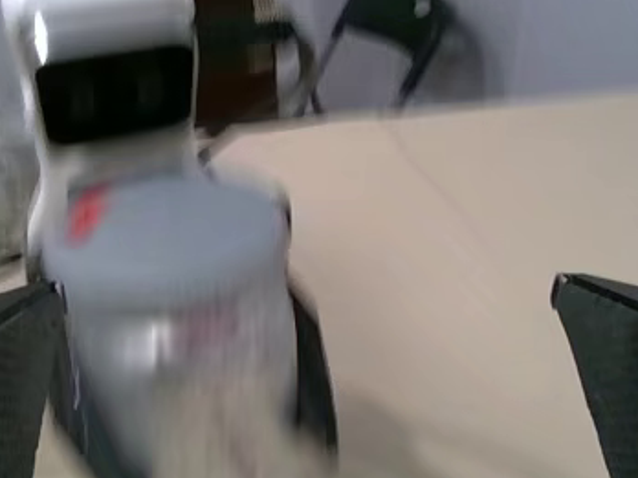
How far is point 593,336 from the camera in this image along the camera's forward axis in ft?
0.317

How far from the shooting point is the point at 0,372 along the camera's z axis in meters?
0.076

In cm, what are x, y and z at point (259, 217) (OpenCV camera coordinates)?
(-1.3, -0.5, 15.3)

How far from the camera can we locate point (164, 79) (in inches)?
7.12

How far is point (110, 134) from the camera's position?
0.187 metres

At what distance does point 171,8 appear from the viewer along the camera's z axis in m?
0.174

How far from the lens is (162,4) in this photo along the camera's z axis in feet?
0.565

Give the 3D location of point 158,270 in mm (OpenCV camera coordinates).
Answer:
(-29, 6, 130)

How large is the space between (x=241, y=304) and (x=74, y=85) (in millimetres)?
78

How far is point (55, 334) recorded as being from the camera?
9.7 centimetres

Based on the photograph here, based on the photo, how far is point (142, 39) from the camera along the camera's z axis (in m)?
0.173

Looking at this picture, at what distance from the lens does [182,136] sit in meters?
0.200

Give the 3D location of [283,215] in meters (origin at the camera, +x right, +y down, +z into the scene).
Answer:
(-0.008, -0.005, 0.160)
